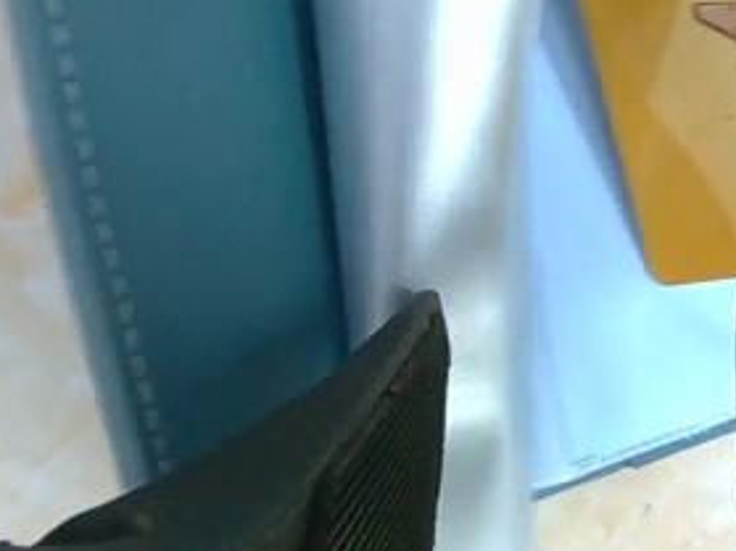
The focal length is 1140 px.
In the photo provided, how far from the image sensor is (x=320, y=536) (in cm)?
8.2

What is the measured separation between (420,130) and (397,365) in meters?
0.040

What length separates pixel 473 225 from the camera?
0.499 ft

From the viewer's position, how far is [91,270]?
12.8cm

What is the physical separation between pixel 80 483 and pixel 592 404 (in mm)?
81

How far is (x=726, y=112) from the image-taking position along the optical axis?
168 mm

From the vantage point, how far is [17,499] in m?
0.187

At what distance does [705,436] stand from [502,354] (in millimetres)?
60

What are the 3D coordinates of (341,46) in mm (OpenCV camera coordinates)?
(-3, -29, 145)

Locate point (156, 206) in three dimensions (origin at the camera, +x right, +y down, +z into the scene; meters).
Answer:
(-0.023, -0.008, 0.133)

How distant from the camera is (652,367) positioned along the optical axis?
194 millimetres

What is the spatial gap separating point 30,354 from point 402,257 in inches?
2.51

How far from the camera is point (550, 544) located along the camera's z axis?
20.5cm

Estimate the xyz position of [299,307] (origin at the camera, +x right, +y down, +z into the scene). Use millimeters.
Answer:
(-8, 4, 151)

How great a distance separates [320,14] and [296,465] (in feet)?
0.235

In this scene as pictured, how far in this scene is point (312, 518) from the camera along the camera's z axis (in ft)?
0.273

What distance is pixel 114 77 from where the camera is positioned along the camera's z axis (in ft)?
0.420
